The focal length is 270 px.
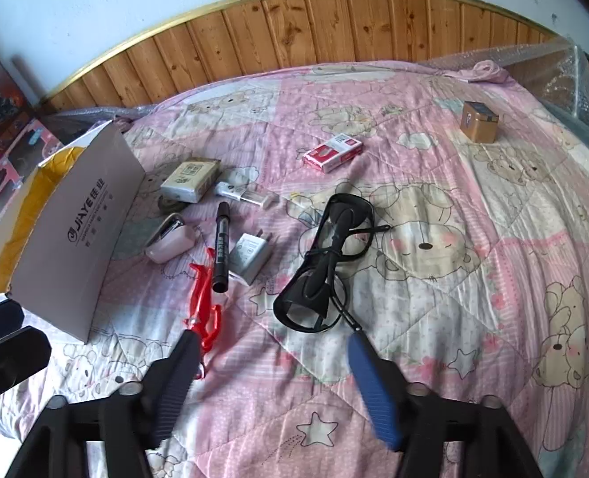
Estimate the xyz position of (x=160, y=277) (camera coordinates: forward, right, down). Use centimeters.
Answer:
(27.3, -14.7, 4.0)

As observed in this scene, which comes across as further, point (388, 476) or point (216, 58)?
point (216, 58)

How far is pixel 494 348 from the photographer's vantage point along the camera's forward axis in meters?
0.170

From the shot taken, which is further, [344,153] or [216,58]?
[216,58]

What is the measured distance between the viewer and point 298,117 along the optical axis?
435 millimetres

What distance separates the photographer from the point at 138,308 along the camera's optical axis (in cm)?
25.2

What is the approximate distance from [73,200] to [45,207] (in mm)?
47

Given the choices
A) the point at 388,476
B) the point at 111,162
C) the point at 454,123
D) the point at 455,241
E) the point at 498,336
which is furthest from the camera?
the point at 454,123

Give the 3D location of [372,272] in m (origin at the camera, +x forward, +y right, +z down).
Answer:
(0.236, 0.070, 0.029)

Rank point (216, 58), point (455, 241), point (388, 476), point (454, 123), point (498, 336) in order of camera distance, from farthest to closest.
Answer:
point (216, 58) > point (454, 123) > point (455, 241) > point (498, 336) > point (388, 476)

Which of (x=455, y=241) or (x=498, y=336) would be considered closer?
(x=498, y=336)

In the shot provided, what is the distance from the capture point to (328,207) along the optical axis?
0.274m

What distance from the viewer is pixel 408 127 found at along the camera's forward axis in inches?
14.72

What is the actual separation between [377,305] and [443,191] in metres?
0.167

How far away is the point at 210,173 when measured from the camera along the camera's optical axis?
341mm

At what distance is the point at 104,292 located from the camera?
0.907 feet

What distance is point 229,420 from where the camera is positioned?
173 mm

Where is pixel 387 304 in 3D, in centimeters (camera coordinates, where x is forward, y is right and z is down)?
(21.5, 7.8, 5.3)

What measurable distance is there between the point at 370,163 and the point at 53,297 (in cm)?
39.8

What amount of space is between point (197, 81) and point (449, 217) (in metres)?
0.656

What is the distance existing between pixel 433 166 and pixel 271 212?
214mm

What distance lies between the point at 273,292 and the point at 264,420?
0.365ft

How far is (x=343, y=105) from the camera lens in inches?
17.37
